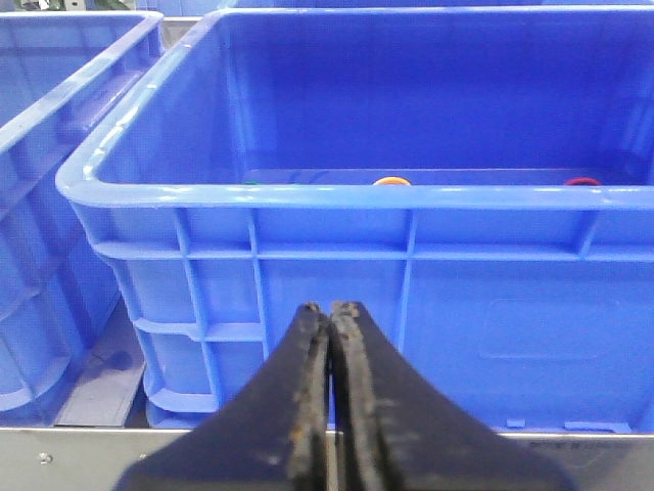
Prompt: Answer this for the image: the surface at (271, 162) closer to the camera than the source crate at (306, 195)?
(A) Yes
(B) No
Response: (B)

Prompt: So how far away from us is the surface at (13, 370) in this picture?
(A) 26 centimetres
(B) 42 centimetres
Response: (A)

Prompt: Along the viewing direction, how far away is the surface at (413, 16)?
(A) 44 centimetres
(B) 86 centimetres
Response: (A)

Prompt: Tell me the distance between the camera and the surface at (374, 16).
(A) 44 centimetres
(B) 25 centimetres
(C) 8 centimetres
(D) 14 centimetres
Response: (A)

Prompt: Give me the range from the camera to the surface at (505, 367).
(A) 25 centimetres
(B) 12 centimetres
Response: (A)

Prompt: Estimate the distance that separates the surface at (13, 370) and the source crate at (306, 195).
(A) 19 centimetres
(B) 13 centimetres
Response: (A)

